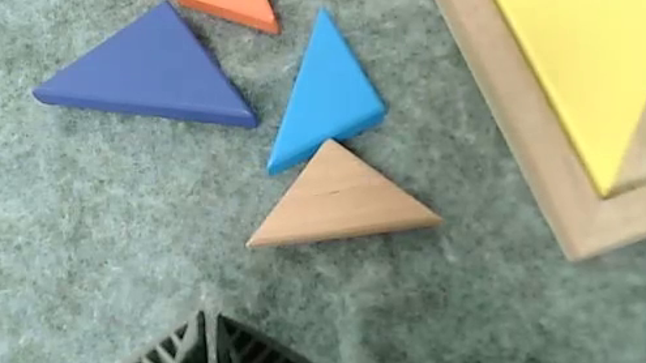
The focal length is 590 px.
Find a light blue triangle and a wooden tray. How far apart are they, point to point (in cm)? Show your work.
Light blue triangle: pixel (325, 95), depth ~ 15.0 cm
Wooden tray: pixel (491, 95), depth ~ 14.6 cm
Offset in the image plane ~ 4.0 cm
Depth offset = 15.0 - 14.6 = 0.4 cm
Distance = sqrt(offset in the image plane**2 + depth offset**2) = sqrt(4.0**2 + 0.4**2) = 4.0 cm
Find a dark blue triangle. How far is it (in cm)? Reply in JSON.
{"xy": [152, 69], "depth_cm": 15.9}
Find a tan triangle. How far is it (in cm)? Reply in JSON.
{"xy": [345, 201], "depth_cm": 14.5}
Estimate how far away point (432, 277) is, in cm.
14.5
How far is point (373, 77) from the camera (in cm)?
15.5
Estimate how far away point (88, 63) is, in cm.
16.3
